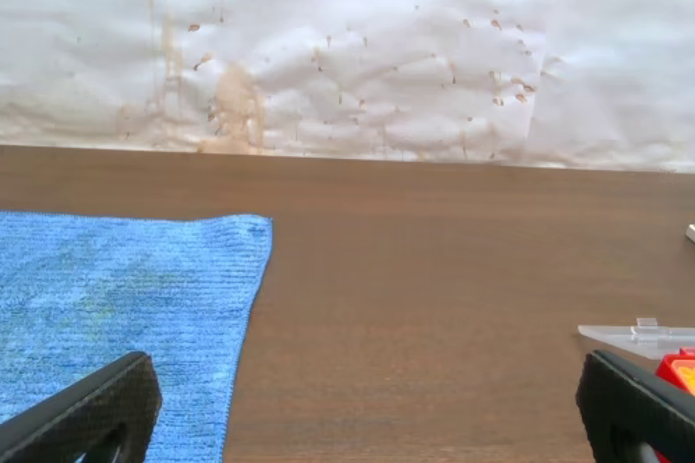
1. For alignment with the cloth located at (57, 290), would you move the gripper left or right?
left
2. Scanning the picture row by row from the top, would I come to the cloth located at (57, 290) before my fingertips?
yes
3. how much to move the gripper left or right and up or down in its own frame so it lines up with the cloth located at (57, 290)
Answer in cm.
25.4 centimeters left / 14.2 centimeters down
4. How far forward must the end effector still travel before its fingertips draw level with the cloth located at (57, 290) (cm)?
20.7 centimeters
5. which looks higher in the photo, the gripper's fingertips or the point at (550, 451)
the gripper's fingertips
